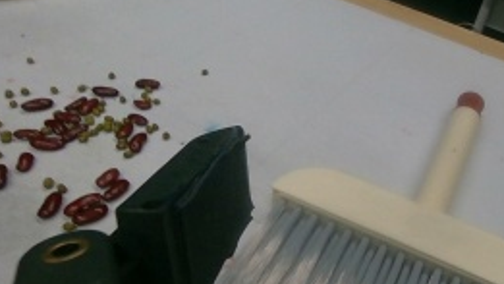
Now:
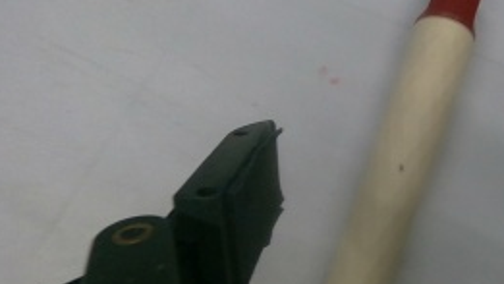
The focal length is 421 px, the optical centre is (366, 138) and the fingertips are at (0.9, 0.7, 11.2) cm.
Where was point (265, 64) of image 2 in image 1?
[371, 119]
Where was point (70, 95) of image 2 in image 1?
[271, 115]
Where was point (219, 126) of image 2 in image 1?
[348, 139]
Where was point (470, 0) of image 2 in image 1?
[479, 105]
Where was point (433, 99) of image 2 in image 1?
[466, 132]
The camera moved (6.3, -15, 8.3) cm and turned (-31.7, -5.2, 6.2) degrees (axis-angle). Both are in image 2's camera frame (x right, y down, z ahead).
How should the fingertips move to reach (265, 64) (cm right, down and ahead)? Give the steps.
Match in image 1: (371, 119)
Lens distortion: small
With the camera's turn undone = (371, 119) rotated by (31.7, 5.2, -6.2) degrees = (398, -153)
Parallax in y = -153 - 64 = -217 px
Pixels from centre = -153 - 138 = -291 px
Depth = (focal length * move down - pixels from centre * move ahead) / parallax = (421 * (-15) - (-291) * 8.3) / (-217) = (-6315 - (-2415.3)) / (-217) = -3899.7 / (-217) = 18.0 cm
Right of the camera = (x - centre x) * depth / focal length = (265 - 366) * 18.0 / 421 = -4.3 cm
Down from the camera = (y - centre y) * depth / focal length = (64 - 138) * 18.0 / 421 = -3.2 cm
Offset = (right, down, depth) - fingertips = (-4.3, -3.2, 18.0) - (0.9, 0.7, 11.2) = (-5.2, -3.9, 6.8) cm
Between the fingers? no
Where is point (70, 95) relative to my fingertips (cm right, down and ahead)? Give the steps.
Match in image 1: (271, 115)
Lens distortion: small
With the camera's turn undone = (271, 115) rotated by (31.7, 5.2, -6.2) degrees = (279, -140)
Parallax in y = -140 - 95 = -235 px
Pixels from centre = -140 - 138 = -278 px
Depth = (focal length * move down - pixels from centre * move ahead) / parallax = (421 * (-15) - (-278) * 8.3) / (-235) = (-6315 - (-2307.4)) / (-235) = -4007.6 / (-235) = 17.1 cm
Right of the camera = (x - centre x) * depth / focal length = (70 - 366) * 17.1 / 421 = -12.0 cm
Down from the camera = (y - centre y) * depth / focal length = (95 - 138) * 17.1 / 421 = -1.7 cm
Offset = (right, down, depth) - fingertips = (-12.0, -1.7, 17.1) - (0.9, 0.7, 11.2) = (-12.9, -2.4, 5.9) cm
Between the fingers? no
